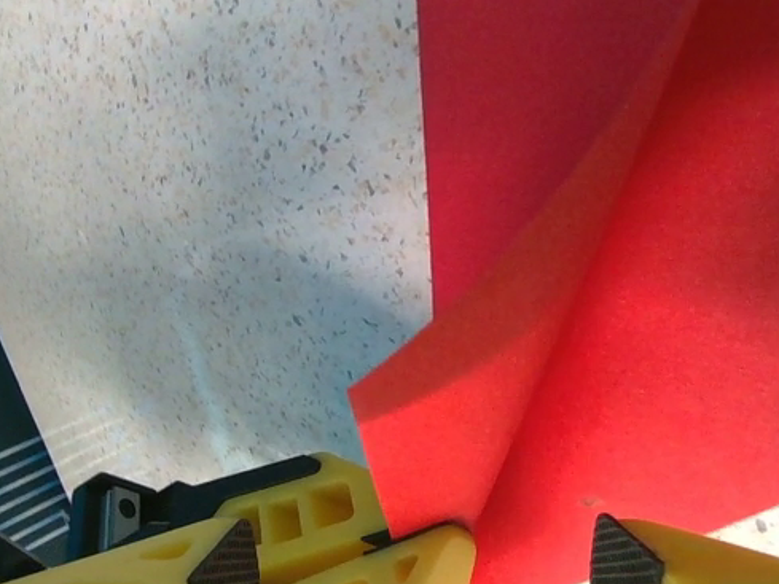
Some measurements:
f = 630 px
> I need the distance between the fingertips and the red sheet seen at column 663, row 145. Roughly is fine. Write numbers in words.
Eight centimetres
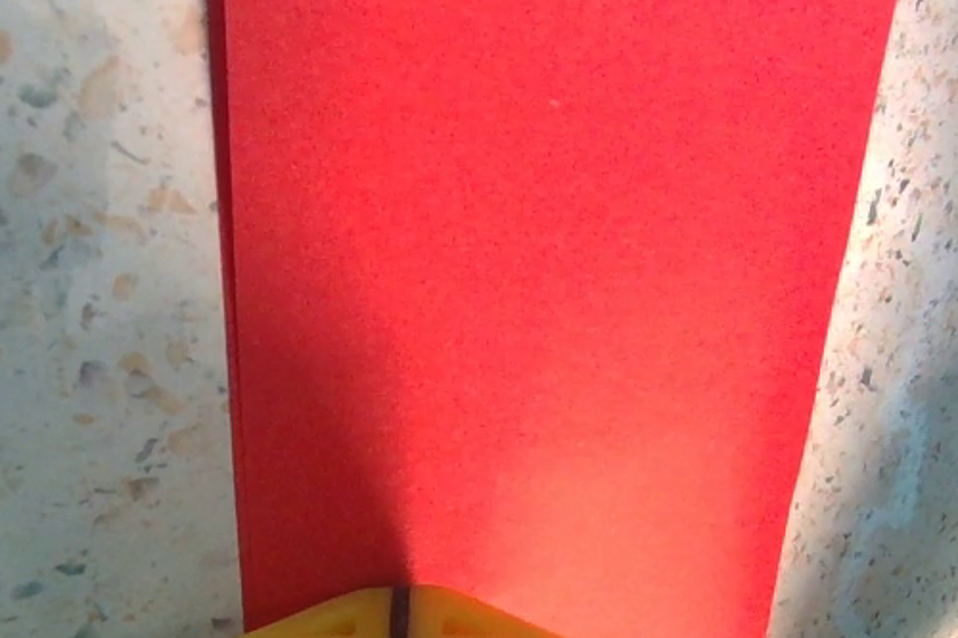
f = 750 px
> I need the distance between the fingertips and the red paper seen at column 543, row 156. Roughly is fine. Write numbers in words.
Six centimetres
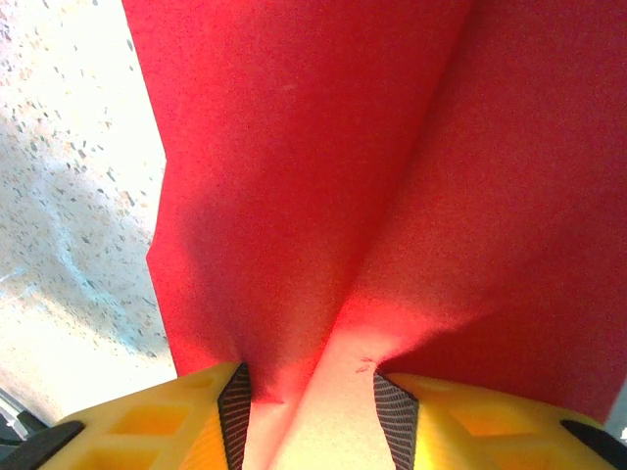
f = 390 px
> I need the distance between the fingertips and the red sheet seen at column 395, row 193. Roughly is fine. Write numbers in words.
Five centimetres
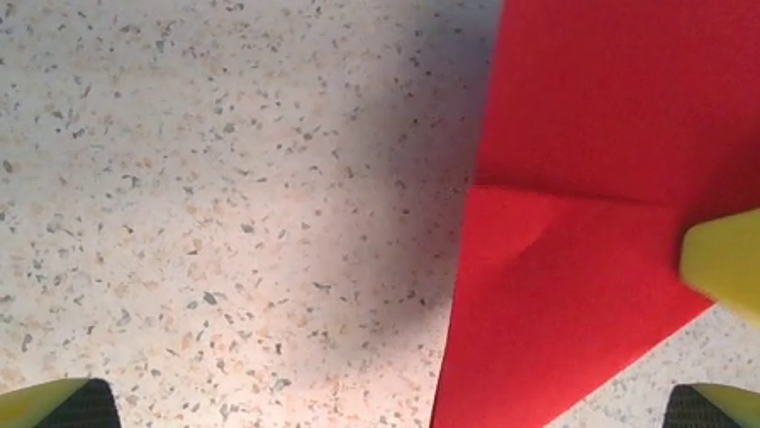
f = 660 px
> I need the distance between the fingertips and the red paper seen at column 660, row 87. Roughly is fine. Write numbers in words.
Fourteen centimetres
